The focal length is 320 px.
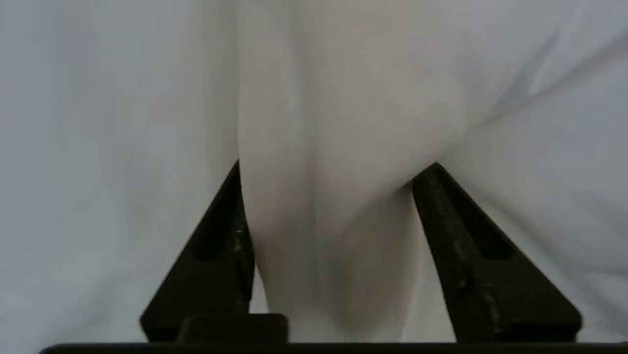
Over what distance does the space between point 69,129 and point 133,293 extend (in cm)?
9.1

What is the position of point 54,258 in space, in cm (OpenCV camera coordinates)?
(-13.5, 4.1, 16.3)

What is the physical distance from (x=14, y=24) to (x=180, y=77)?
0.08 metres

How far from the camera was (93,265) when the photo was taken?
6.50 inches

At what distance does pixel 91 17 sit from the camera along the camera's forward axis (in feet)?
0.48

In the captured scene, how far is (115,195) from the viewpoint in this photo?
15.7cm

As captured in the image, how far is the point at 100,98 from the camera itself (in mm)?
150

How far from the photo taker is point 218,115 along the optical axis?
15.3cm

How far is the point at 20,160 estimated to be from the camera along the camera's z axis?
0.15 metres

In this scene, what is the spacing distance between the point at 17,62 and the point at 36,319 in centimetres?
13.7

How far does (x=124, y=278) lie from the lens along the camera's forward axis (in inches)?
6.64

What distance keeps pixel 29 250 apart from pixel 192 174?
9.4 centimetres

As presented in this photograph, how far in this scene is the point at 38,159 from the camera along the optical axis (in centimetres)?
15.2

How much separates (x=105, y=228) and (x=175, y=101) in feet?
0.24

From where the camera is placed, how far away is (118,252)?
164 mm

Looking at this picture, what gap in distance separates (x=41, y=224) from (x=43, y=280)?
0.03m

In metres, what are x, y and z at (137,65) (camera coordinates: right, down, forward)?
(-0.084, -0.054, 0.150)

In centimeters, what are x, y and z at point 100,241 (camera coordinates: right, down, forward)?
(-11.0, 3.2, 16.2)
